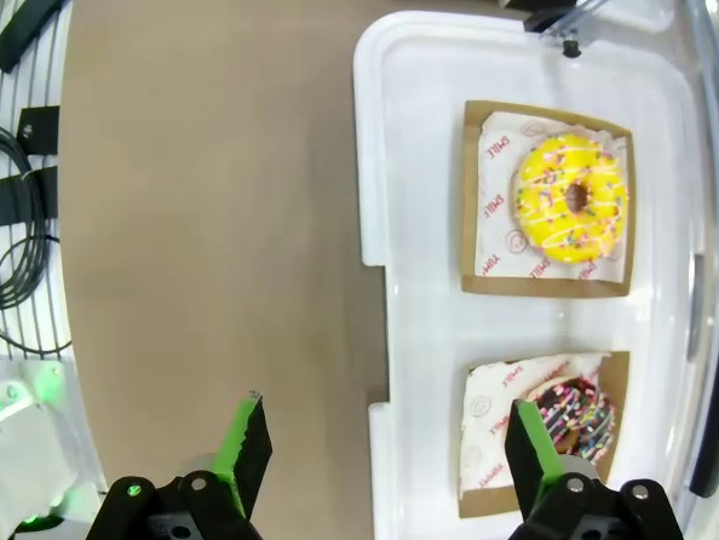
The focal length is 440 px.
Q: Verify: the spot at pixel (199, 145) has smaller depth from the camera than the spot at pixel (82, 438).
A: yep
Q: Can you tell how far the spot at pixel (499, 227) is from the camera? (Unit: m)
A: 0.310
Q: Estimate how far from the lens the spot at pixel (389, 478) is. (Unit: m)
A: 0.309
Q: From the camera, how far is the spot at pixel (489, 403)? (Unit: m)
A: 0.314
